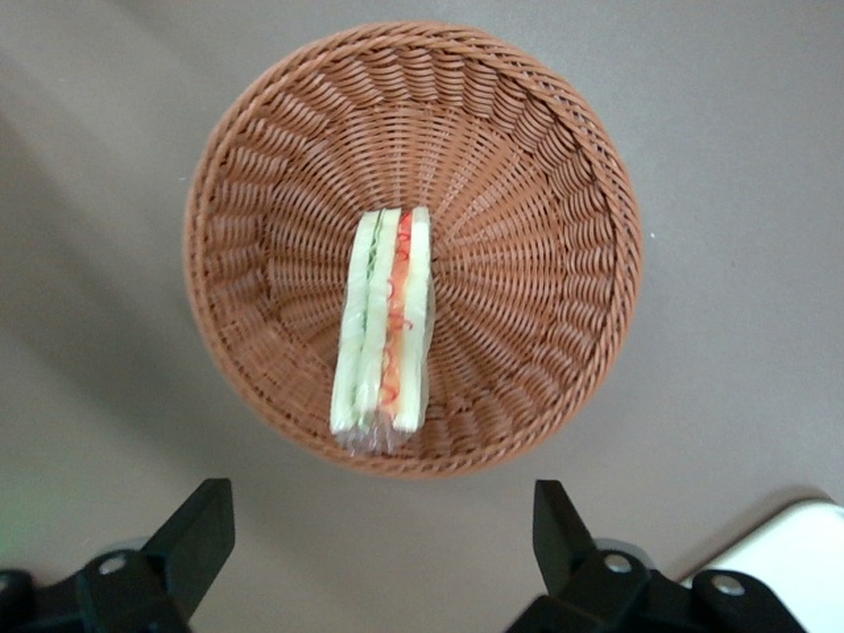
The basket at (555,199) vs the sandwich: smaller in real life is the sandwich.
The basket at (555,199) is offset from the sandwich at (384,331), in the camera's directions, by 4 inches right, 4 inches up and 2 inches forward.
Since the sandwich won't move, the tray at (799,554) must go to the left in the image to meet it.
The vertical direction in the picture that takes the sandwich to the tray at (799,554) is down.
